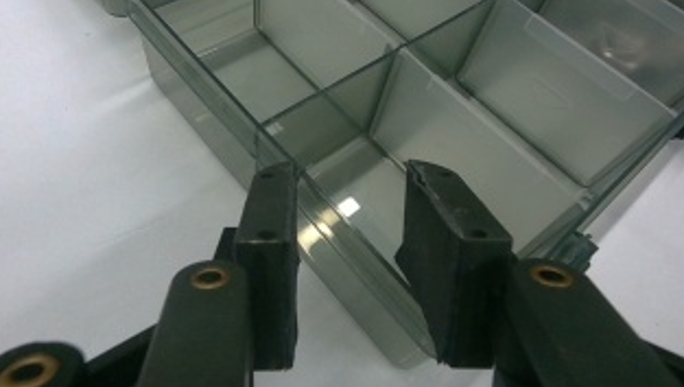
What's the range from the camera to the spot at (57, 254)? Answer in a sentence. The z-distance from the camera to the spot at (57, 254) is 12.7cm.
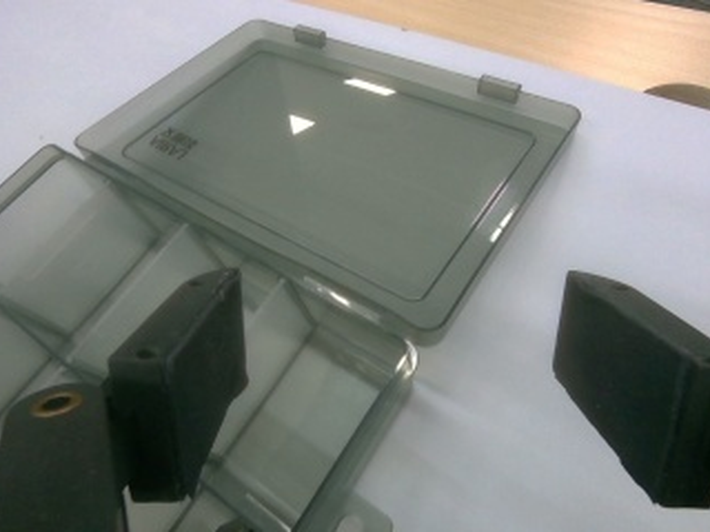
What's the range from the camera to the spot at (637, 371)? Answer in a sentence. The z-distance from the camera to the spot at (637, 371) is 7.5cm.
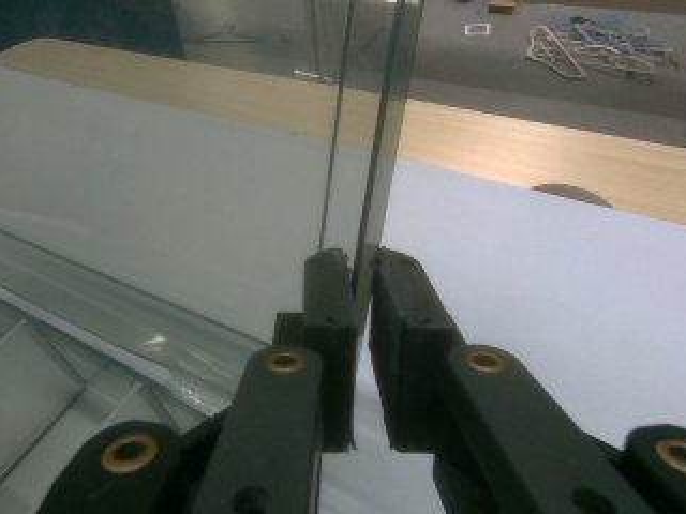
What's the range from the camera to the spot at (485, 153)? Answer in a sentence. The z-distance from the camera to the spot at (485, 153) is 28.5cm.
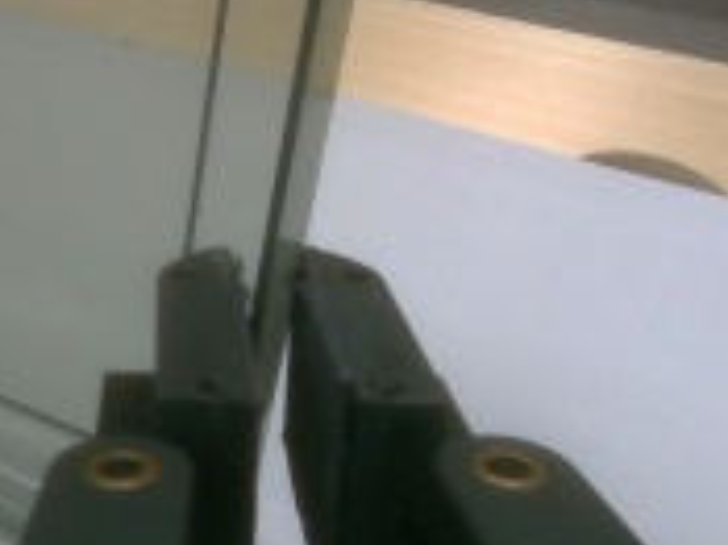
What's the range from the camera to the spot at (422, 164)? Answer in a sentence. The z-distance from the camera to the spot at (422, 164) is 23.6cm.
